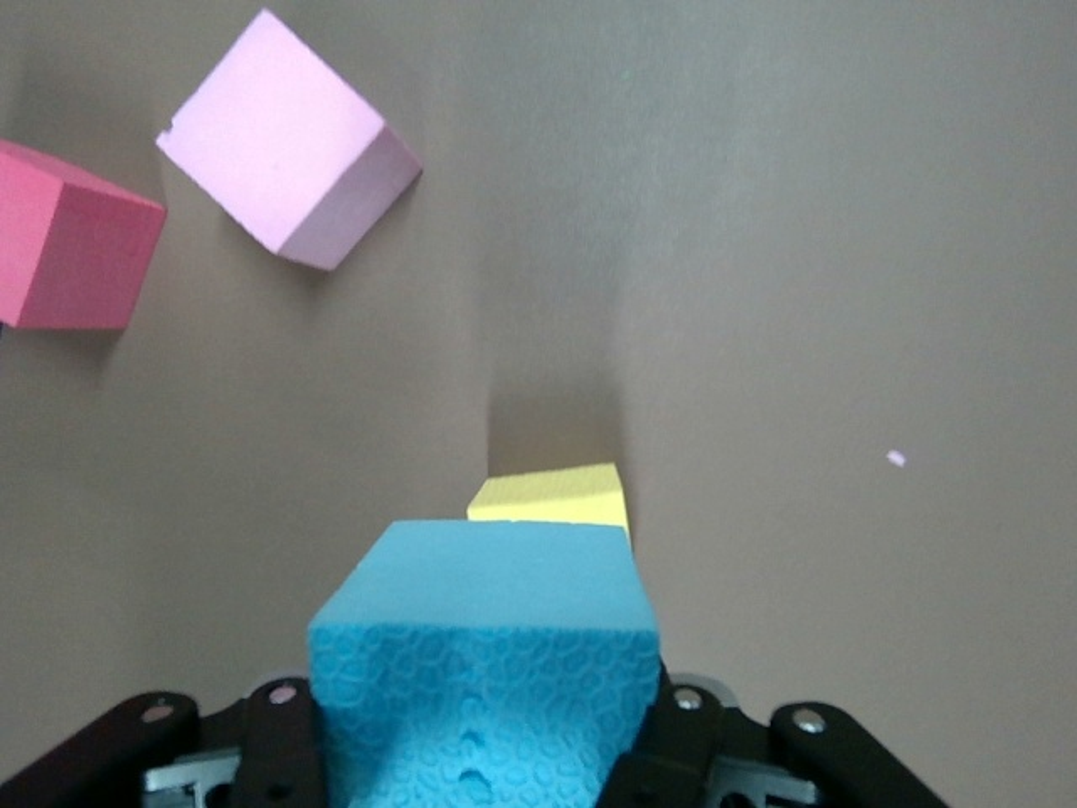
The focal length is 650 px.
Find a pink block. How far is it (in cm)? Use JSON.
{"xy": [291, 140], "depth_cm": 23.3}
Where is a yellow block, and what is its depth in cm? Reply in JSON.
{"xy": [552, 499], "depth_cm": 24.8}
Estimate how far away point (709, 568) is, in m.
0.30
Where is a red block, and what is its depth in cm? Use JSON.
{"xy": [69, 236], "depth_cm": 25.1}
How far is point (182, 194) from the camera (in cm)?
29.6
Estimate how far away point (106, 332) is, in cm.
30.5
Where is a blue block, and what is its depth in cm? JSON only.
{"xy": [485, 657], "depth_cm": 10.7}
